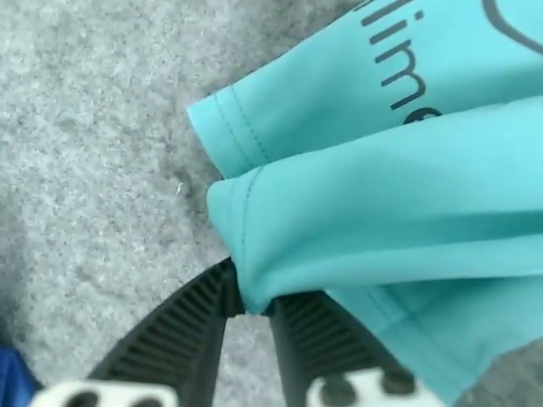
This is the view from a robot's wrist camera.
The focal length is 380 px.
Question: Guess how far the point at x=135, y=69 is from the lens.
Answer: 14.9 cm

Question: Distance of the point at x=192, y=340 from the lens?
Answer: 9.3 cm

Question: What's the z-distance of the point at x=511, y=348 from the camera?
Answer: 11.7 cm

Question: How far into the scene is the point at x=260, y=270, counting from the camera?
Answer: 11.8 cm

